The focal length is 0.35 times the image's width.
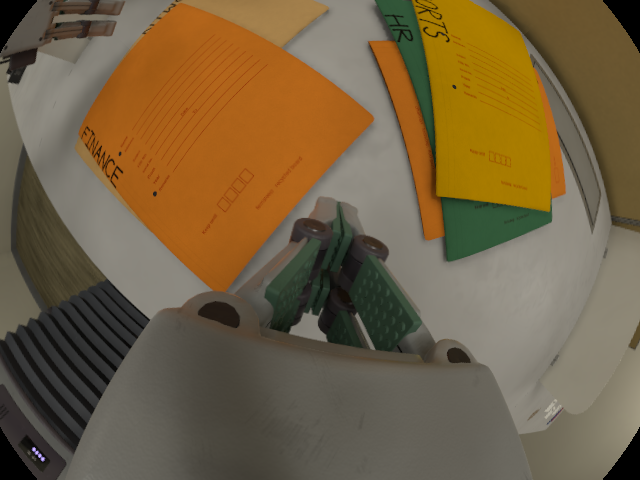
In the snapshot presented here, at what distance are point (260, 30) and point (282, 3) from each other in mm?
58

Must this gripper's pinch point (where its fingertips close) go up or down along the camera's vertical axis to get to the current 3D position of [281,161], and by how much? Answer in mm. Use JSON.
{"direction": "up", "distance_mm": 80}

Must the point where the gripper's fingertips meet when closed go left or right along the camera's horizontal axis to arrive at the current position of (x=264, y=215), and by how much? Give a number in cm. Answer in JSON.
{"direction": "left", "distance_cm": 5.7}

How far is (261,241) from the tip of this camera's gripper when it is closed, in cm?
10.4

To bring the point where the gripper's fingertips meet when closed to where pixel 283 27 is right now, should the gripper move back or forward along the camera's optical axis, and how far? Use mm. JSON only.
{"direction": "forward", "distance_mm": 45}

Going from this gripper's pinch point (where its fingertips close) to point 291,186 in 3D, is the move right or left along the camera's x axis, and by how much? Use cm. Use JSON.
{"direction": "left", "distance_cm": 3.0}

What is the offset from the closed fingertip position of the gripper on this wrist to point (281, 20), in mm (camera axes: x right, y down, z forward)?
(-49, -266, 42)

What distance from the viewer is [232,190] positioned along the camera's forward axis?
20.4 centimetres

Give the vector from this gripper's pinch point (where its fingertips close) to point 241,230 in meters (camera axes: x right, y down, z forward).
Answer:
(-0.080, -0.014, 0.082)

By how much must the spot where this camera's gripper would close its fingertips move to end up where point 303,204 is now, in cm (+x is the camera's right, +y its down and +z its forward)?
(-1.9, -4.0, 8.7)

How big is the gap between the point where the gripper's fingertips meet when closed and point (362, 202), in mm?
107

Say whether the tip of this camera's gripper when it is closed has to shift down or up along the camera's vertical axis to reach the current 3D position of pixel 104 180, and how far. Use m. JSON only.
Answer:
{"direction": "up", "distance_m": 0.084}

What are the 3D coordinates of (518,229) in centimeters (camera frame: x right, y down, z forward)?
(27.8, -1.5, 22.5)

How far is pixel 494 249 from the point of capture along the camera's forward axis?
23.7 cm

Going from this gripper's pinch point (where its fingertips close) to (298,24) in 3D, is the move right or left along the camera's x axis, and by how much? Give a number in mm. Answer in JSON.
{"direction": "left", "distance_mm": 28}

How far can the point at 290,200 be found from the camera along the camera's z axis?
0.687 feet

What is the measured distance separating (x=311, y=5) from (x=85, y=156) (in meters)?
0.374

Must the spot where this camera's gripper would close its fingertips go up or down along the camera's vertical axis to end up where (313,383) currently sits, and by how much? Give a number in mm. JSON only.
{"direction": "down", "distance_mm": 17}

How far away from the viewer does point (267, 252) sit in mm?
223

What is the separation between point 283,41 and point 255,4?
0.295ft
